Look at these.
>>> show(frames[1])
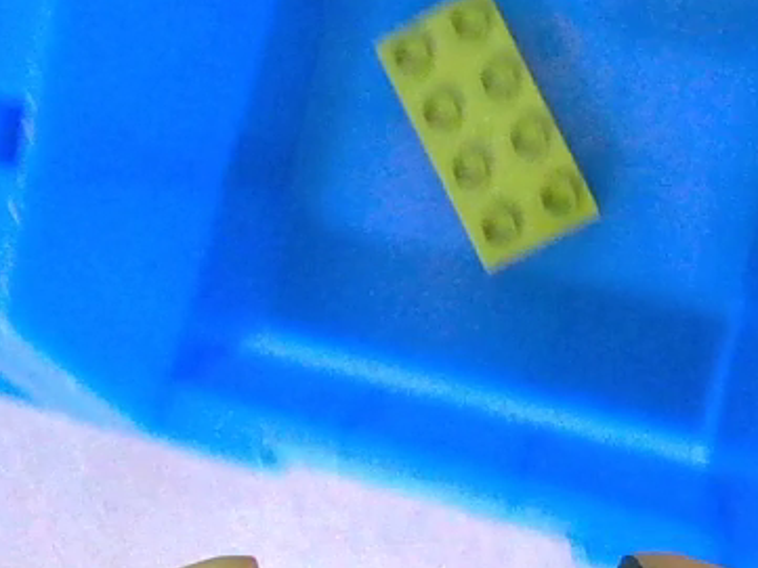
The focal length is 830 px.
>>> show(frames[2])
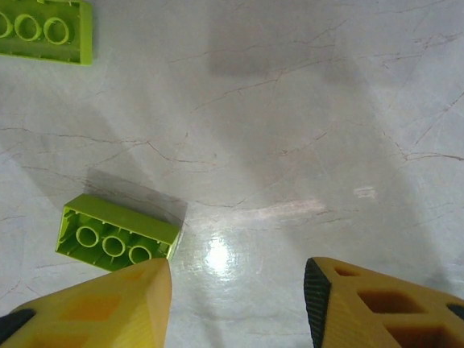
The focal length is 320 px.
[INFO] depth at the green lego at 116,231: 17.9 cm.
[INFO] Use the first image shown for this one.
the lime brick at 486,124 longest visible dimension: 6.6 cm.
